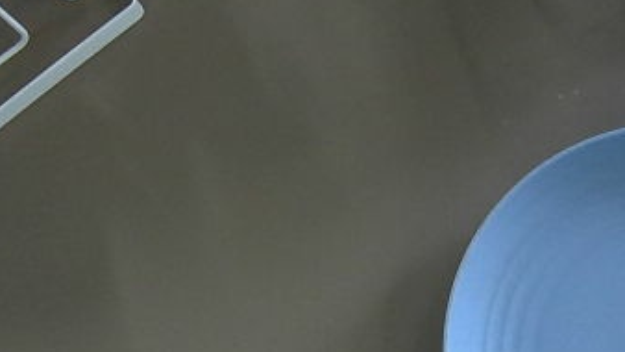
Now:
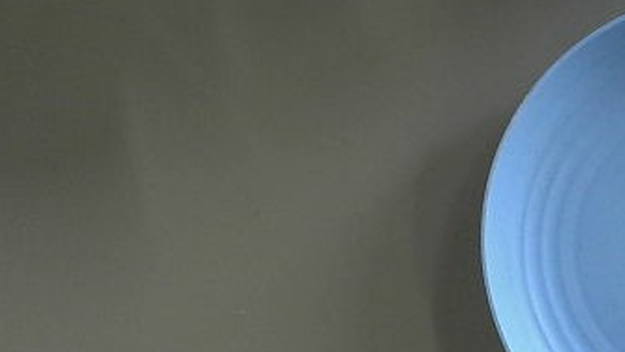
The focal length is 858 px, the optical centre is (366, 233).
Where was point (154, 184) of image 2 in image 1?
[141, 323]
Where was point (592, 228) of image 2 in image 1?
[550, 345]
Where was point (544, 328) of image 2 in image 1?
out of view
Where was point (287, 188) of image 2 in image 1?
[265, 320]
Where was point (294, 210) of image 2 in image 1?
[272, 341]
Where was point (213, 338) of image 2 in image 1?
out of view
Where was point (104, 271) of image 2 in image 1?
out of view
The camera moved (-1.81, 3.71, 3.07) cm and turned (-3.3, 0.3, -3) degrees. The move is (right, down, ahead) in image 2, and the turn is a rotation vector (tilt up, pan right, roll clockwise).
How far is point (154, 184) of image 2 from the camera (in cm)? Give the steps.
In image 1: (141, 323)
Lens distortion: small
Without the rotation = (141, 323) rotated by (3.3, -0.3, 3) degrees = (134, 261)
Shift in y = 261 − 184 = 77 px
Pixels from centre = 261 − 233 = 28 px
Depth = (focal length × move down − pixels from centre × move ahead) ÷ shift = (858 × 3.71 − 28 × 3.07) ÷ 77 = (3183.18 − 85.96) ÷ 77 = 3097.22 ÷ 77 = 40.2 cm
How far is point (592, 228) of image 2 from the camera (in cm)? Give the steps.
In image 1: (550, 345)
Lens distortion: small
Without the rotation = (550, 345) rotated by (3.3, -0.3, 3) degrees = (539, 304)
Shift in y = 304 − 228 = 76 px
Pixels from centre = 304 − 233 = 71 px
Depth = (focal length × move down − pixels from centre × move ahead) ÷ shift = (858 × 3.71 − 71 × 3.07) ÷ 76 = (3183.18 − 217.97) ÷ 76 = 2965.21 ÷ 76 = 39.0 cm
